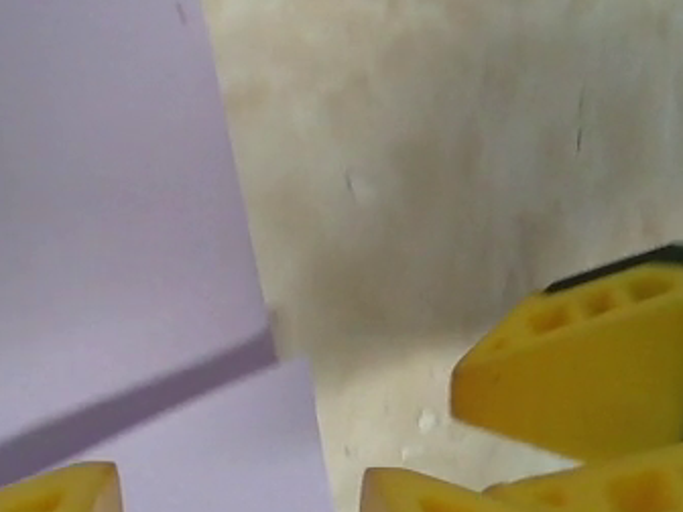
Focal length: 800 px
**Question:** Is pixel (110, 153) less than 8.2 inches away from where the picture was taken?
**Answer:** Yep

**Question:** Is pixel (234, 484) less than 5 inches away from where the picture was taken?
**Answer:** Nope

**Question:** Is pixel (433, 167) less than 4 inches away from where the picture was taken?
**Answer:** Nope

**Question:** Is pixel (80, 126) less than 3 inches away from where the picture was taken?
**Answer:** Nope

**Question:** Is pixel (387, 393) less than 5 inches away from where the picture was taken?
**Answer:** Nope

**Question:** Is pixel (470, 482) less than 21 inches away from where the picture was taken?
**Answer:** Yep

